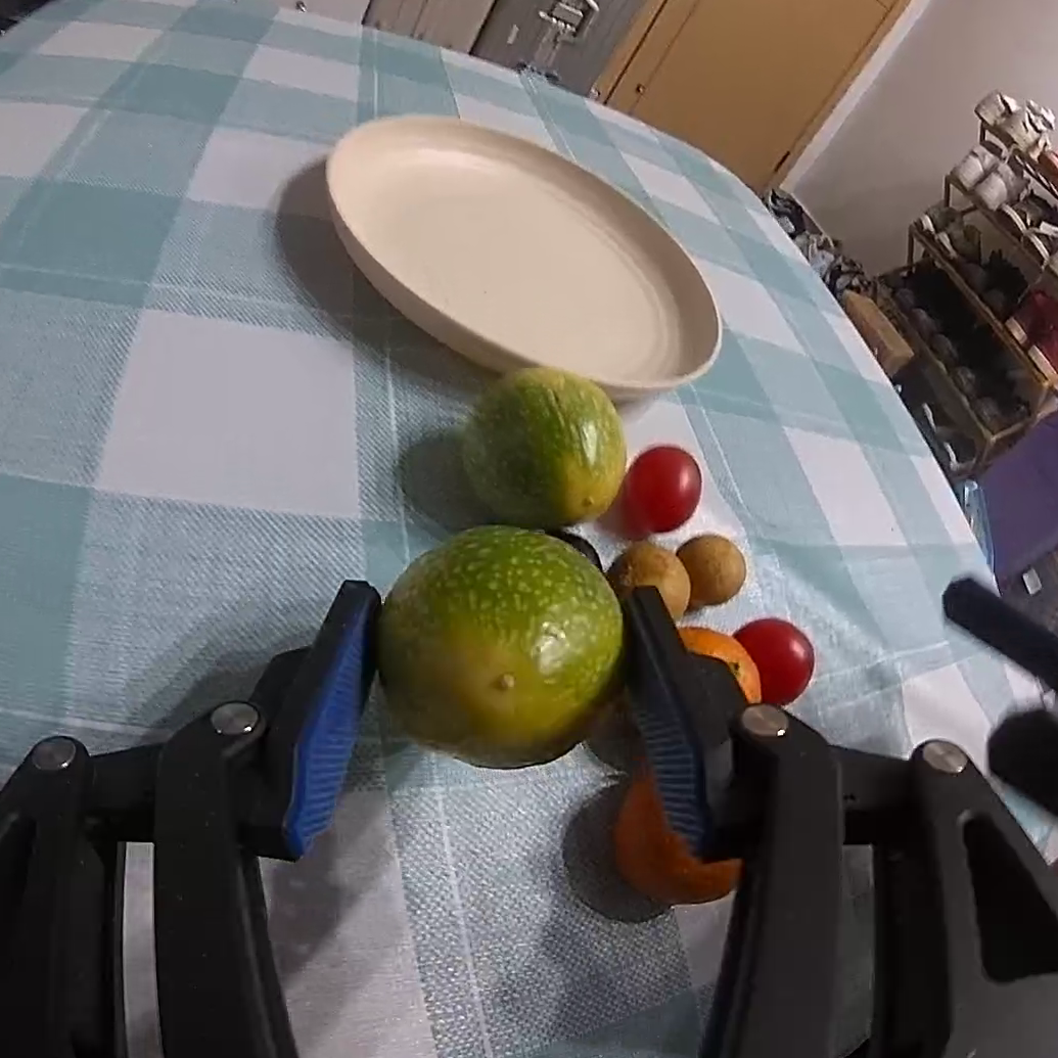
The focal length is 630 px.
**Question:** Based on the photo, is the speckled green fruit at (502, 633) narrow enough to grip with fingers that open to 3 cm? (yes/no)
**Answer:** No.

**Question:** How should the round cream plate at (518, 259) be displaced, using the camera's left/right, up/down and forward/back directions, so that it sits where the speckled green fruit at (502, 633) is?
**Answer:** Left: 0.8 cm / down: 11.6 cm / back: 19.5 cm.

